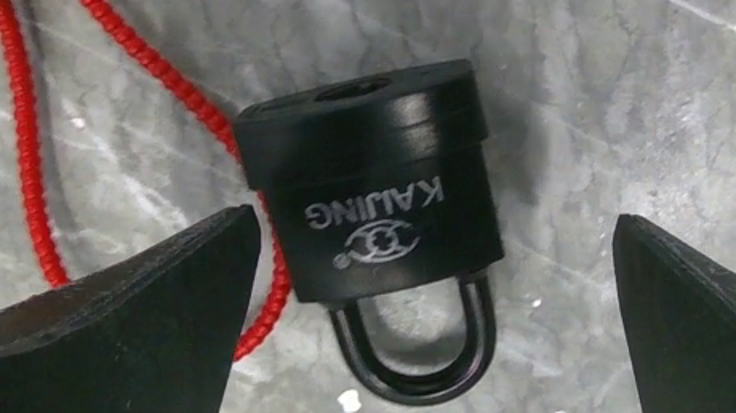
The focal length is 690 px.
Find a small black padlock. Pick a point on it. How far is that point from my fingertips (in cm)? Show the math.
Where the fingertips would meet: pixel (433, 226), depth ≈ 14.9 cm
Small black padlock: pixel (362, 148), depth ≈ 15.2 cm
Ahead = object depth - fingertip depth = 15.2 - 14.9 = 0.3 cm
Right of the fingertips ≈ -1.6 cm
Down from the fingertips ≈ -1.7 cm
Straight-line distance = √(ahead² + right² + down²) = √(0.3² + (-1.6)² + (-1.7)²) = 2.4 cm
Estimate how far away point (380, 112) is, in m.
0.151
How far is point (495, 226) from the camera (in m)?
0.168
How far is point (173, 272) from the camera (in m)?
0.106
